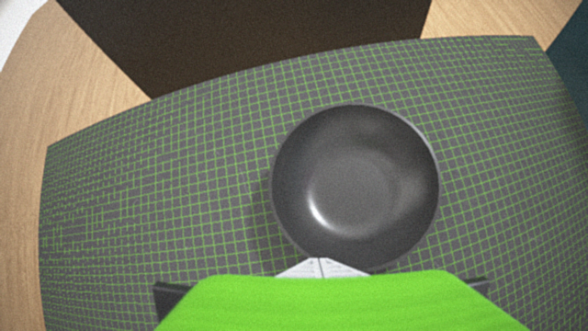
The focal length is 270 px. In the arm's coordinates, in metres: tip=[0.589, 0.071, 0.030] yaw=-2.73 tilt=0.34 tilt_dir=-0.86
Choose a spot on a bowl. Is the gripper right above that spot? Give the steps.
Bowl: pixel (355, 186)
Spot straight below the gripper: (321, 260)
Error right in the image ≈ 0.031 m
Error up in the image ≈ 0.069 m
Image right, in the arm's axes = (cos(yaw), sin(yaw)) = (cos(-2.73), sin(-2.73)) = (-0.916, -0.400)
Image up, in the arm's axes = (-sin(yaw), cos(yaw)) = (0.400, -0.916)
Move = error right * image right + error up * image up = 0.031 * (-0.916, -0.400) + 0.069 * (0.400, -0.916) = (-0.001, -0.076) m
Goal = tip + move = (0.589, 0.071) + (-0.001, -0.076) = (0.588, -0.005) m
Distance to move = sqrt((-0.001)^2 + (-0.076)^2) = 0.076 m
Lined up (within 0.02 m)? 0.076 >= 0.02, so no
